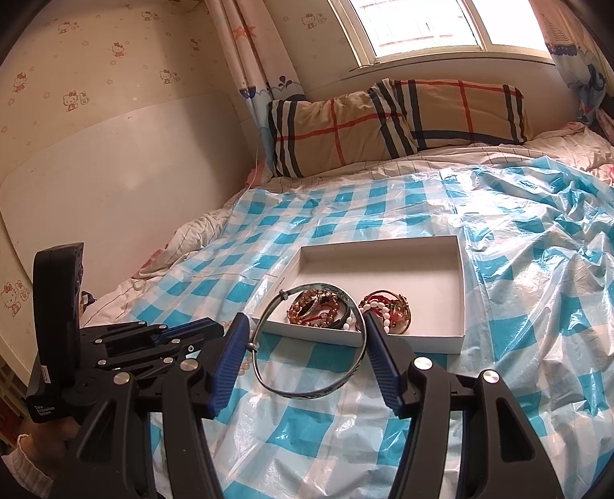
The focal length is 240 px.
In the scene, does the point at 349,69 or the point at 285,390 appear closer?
the point at 285,390

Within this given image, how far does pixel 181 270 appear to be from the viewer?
62.3cm

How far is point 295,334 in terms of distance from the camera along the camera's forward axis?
0.319 m

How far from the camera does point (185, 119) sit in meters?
0.963

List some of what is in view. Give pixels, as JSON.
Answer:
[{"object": "thin patterned bangle", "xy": [309, 395]}]

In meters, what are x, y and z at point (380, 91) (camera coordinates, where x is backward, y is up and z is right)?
(-0.835, 0.675, 0.310)

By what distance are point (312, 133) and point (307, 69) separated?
41.3 cm

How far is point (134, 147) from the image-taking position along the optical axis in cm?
74.5

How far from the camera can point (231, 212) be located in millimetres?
887

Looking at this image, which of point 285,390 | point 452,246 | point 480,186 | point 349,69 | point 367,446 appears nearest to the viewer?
point 367,446

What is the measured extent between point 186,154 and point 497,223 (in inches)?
46.94

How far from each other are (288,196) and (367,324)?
836mm

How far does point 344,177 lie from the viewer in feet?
2.953

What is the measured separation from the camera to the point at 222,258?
62.7 centimetres

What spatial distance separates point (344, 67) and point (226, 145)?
750 mm

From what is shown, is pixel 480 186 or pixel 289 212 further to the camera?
pixel 289 212

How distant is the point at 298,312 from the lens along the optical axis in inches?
13.69

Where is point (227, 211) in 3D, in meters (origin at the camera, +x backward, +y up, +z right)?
(-0.984, 0.165, -0.337)
